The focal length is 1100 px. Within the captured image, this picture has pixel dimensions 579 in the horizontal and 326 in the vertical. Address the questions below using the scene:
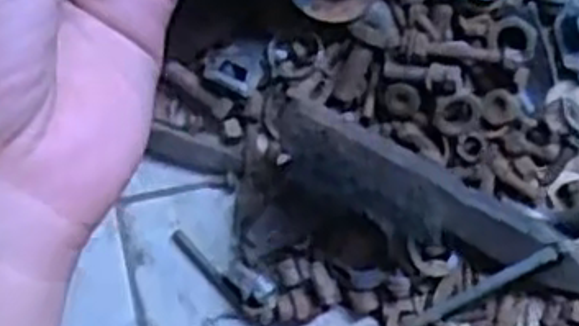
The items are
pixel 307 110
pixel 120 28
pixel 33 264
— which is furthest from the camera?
pixel 307 110

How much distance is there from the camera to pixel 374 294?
2.518 ft

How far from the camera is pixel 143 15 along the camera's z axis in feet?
1.05

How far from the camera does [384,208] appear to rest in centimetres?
71.2

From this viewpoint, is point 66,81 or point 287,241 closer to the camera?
point 66,81

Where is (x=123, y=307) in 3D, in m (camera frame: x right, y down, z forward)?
(-0.119, 0.104, 0.795)

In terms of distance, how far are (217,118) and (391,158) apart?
0.13 metres

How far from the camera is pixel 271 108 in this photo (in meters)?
0.77

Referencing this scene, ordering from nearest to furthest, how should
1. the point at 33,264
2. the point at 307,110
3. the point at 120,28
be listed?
the point at 33,264, the point at 120,28, the point at 307,110

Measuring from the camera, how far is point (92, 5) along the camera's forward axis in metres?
0.32

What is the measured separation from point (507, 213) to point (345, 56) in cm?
15.4

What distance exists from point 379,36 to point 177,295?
23.5cm

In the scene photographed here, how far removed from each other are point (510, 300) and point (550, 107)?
13.8 centimetres

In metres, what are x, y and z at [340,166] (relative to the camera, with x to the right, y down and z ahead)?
(0.033, 0.002, 0.711)

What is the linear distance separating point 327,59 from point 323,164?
90 millimetres

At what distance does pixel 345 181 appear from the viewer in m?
0.70

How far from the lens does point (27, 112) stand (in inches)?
10.78

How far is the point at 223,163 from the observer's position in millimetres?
784

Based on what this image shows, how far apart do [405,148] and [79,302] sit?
260mm

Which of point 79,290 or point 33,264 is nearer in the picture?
point 33,264

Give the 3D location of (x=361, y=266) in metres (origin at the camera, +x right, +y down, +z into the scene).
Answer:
(0.050, 0.072, 0.765)

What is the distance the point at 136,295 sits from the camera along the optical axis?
0.80m

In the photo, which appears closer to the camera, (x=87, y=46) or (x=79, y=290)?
(x=87, y=46)
